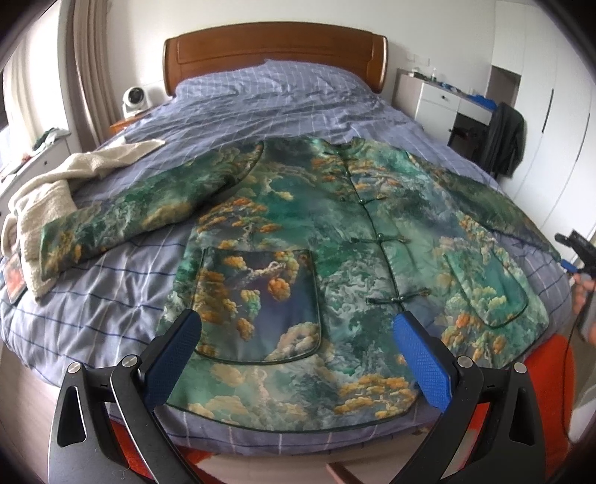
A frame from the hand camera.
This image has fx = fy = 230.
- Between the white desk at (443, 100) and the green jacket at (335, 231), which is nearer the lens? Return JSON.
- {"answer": "green jacket"}
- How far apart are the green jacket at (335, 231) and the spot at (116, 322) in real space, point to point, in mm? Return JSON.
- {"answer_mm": 322}
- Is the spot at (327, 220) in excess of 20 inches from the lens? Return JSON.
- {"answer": false}
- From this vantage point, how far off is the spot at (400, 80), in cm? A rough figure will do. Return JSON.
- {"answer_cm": 149}
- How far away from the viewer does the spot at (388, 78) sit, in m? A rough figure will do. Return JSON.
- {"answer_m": 1.54}
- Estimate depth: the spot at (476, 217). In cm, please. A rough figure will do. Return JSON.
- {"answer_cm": 39}
